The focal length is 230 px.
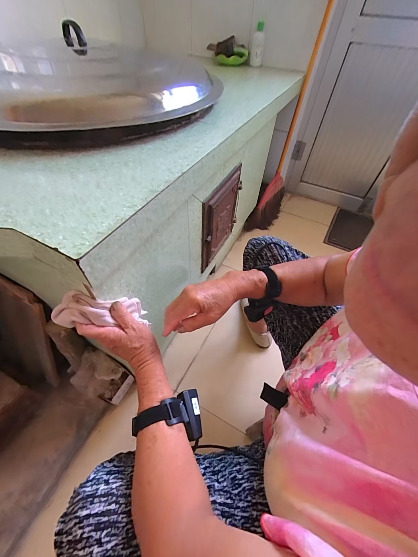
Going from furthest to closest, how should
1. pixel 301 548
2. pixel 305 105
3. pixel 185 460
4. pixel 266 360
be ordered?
pixel 305 105 → pixel 266 360 → pixel 185 460 → pixel 301 548

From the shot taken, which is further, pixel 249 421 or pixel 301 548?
pixel 249 421

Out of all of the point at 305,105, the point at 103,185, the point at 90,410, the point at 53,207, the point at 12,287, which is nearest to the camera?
the point at 53,207

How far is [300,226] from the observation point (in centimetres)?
130.5

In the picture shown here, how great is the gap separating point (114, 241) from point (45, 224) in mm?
91

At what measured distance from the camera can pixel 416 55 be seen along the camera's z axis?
0.840 meters

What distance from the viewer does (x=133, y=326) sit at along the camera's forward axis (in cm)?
37.0

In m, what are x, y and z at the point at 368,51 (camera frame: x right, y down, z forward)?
(0.611, -0.869, 0.874)

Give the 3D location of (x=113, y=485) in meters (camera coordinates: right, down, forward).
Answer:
(-0.118, 0.255, 0.281)

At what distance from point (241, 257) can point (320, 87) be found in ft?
2.725

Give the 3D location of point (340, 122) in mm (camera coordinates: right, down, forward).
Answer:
(652, -772, 1129)

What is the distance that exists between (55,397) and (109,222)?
0.689m

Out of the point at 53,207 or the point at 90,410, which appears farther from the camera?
the point at 90,410

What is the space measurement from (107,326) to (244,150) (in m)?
0.616

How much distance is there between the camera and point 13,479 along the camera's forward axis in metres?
0.589

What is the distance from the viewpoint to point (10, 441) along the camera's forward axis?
627mm

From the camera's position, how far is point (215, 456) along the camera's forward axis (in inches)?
15.54

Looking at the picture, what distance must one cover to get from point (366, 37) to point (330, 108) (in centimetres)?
26.3

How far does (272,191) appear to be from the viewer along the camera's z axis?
1.224 m

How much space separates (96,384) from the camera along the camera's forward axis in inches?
26.74

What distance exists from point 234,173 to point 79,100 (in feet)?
1.354

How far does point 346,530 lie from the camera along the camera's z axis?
148mm

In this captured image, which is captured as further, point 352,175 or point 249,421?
point 352,175
